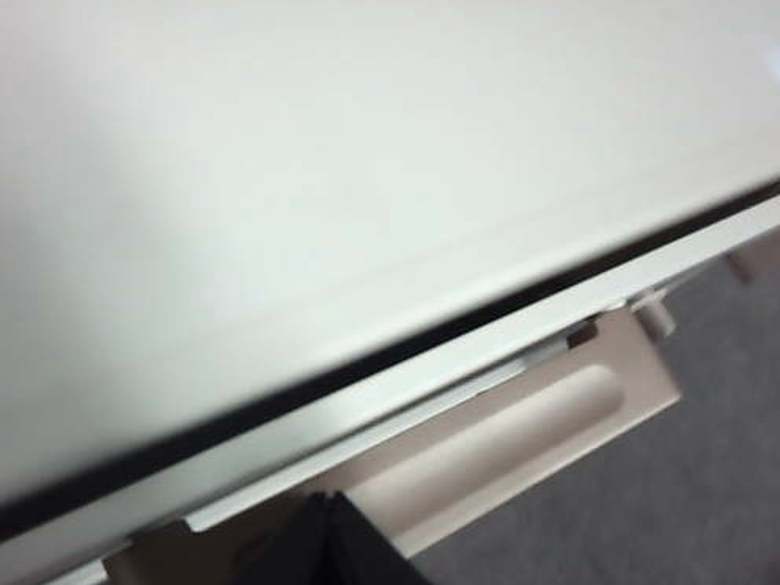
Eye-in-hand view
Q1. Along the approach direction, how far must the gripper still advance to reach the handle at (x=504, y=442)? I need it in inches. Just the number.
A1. 1.0

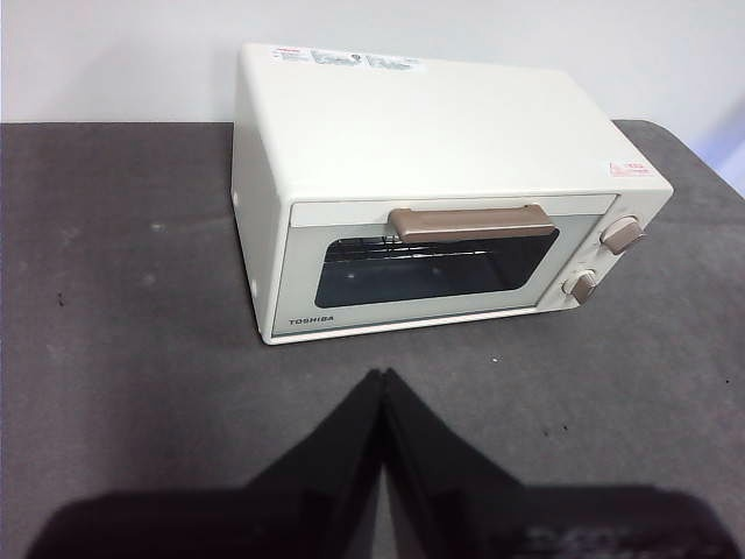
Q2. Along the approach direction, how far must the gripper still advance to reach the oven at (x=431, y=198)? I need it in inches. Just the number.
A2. 11.1

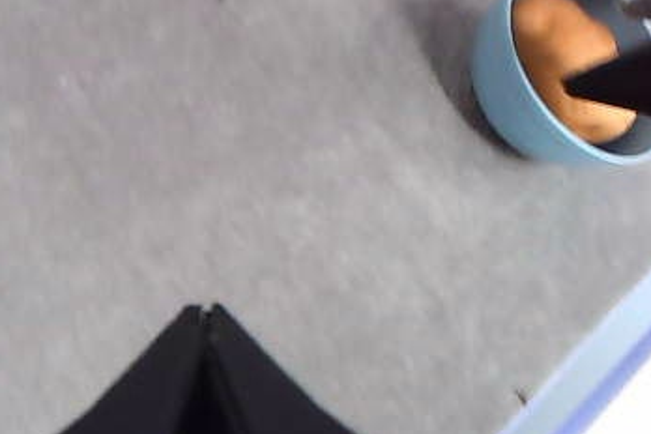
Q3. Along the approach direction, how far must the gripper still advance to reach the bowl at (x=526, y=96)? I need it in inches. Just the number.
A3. 12.1

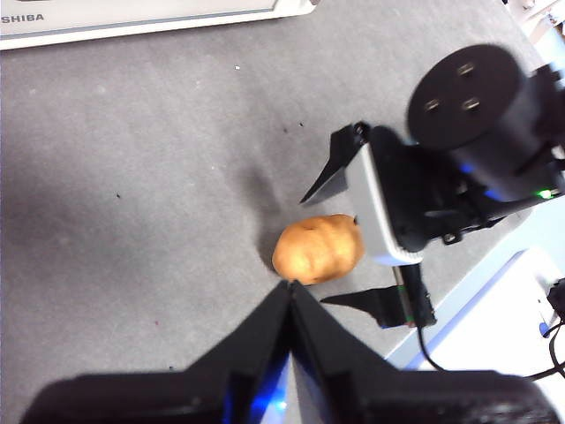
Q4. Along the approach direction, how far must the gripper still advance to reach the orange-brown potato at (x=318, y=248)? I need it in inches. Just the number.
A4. 8.1

